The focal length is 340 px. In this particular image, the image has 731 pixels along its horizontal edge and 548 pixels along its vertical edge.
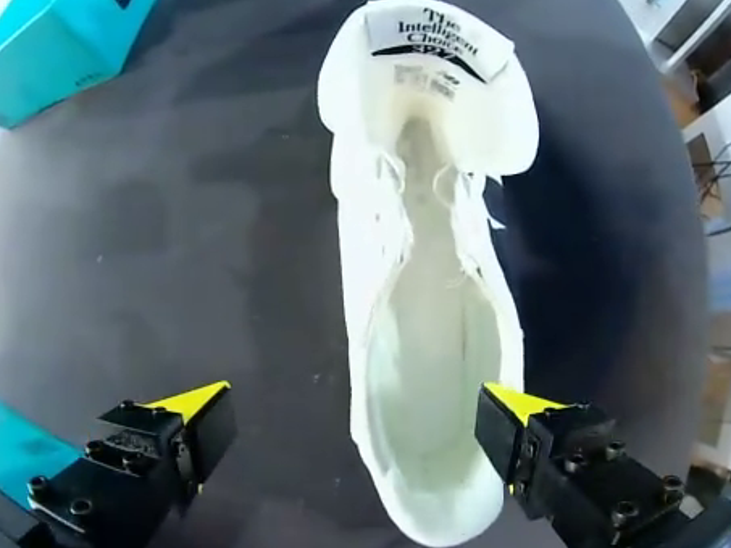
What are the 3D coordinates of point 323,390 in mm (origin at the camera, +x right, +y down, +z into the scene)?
(-28, 80, 223)

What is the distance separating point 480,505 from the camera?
0.367 ft

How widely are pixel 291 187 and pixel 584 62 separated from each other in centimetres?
32.1

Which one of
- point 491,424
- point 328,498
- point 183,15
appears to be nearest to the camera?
point 491,424

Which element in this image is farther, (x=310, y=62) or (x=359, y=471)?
(x=310, y=62)

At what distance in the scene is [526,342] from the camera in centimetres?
22.2

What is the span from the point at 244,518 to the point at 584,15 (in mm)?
624

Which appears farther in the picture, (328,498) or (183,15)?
(183,15)

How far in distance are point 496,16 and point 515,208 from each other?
0.701 feet

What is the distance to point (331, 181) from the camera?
0.24 metres

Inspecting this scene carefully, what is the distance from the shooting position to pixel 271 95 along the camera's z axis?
250mm

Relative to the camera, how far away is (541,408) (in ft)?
0.26

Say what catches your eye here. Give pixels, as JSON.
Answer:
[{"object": "shoe", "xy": [426, 284]}]

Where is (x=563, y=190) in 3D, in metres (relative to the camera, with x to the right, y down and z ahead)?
(0.158, -0.064, 0.233)

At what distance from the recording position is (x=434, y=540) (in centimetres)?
10.2

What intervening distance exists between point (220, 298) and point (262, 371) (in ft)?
0.20

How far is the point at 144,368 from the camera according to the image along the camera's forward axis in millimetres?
228

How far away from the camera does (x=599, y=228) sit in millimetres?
229
